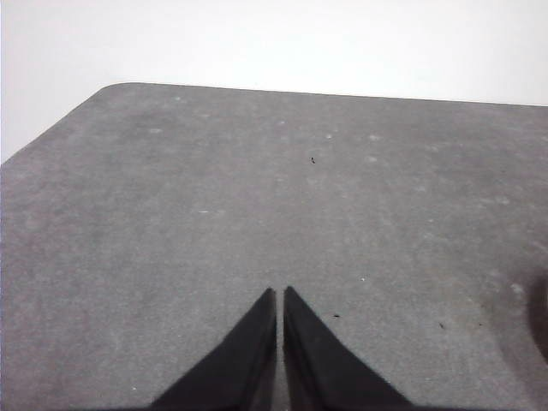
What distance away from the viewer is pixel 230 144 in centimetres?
50.0

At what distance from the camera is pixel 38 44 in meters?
0.649

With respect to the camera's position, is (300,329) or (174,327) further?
(174,327)

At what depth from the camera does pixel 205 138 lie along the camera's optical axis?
51.1cm

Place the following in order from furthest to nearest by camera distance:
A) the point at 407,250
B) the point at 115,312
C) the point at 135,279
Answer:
the point at 407,250 → the point at 135,279 → the point at 115,312

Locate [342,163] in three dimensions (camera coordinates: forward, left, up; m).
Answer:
(0.473, -0.075, 0.051)

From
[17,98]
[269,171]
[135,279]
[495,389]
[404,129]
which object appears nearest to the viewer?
[495,389]

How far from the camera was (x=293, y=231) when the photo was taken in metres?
0.351

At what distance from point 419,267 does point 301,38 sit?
474 millimetres

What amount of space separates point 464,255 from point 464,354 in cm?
10.8

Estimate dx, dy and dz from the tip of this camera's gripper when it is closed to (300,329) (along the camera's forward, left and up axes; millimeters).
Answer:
(-29, -4, 0)

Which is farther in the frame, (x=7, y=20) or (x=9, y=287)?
(x=7, y=20)

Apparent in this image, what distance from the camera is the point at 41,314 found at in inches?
10.09

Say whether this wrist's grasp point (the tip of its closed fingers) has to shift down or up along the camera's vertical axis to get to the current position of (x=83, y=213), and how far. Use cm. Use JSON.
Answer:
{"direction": "up", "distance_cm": 2.3}

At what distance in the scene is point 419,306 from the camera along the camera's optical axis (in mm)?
284

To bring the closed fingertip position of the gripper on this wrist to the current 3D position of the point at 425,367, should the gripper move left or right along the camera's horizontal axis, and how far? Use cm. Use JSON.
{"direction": "right", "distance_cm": 8.9}

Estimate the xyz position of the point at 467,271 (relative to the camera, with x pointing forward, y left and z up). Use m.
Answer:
(0.320, -0.153, -0.054)

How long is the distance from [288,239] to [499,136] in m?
0.420

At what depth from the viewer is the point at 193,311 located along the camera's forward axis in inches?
10.50

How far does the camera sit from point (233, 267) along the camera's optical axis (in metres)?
0.306

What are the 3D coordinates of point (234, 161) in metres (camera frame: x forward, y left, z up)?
(0.459, 0.055, 0.053)

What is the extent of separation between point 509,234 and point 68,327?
0.375 meters

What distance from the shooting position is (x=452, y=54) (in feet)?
2.192

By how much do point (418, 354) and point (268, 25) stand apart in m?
0.563

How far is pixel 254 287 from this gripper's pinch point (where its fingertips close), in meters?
0.170

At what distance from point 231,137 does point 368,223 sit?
23.5cm

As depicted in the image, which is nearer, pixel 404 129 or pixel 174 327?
pixel 174 327
